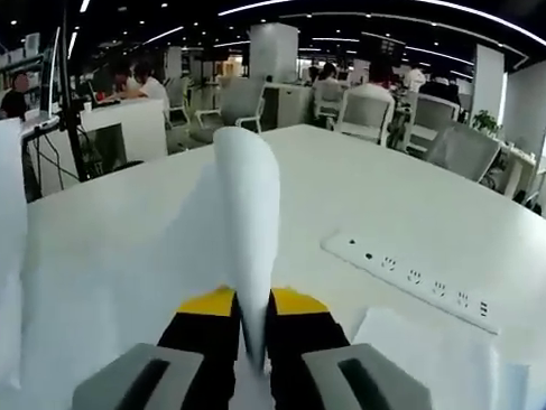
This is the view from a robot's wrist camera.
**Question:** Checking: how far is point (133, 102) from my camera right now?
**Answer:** Approximately 163.0 cm.

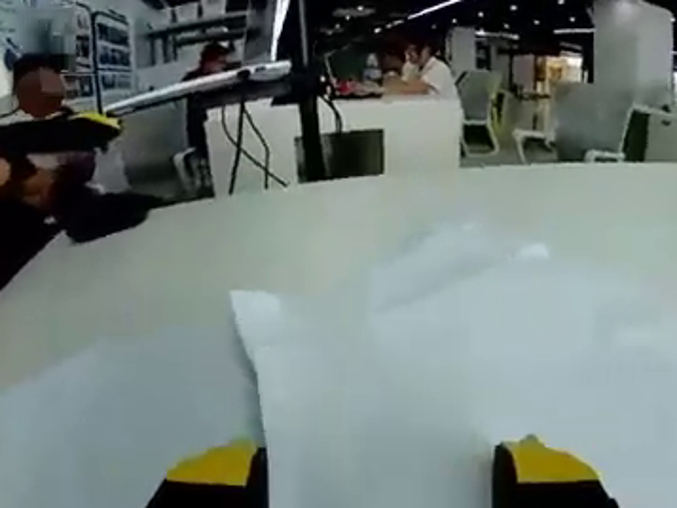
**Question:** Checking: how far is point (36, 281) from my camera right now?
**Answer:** Approximately 28.9 cm.

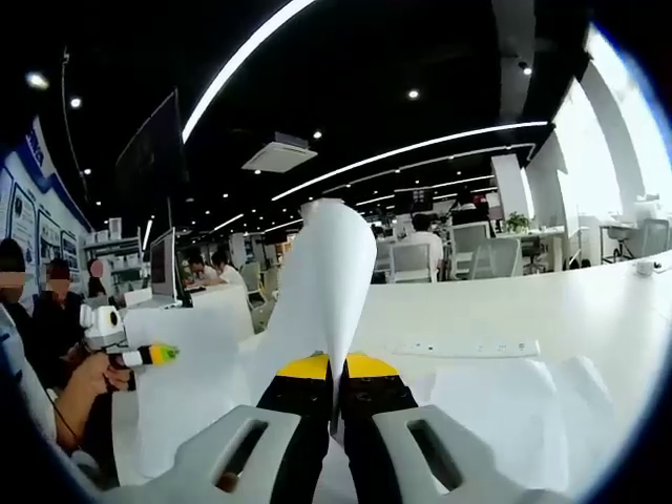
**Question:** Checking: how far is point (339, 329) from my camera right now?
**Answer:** Approximately 11.1 cm.

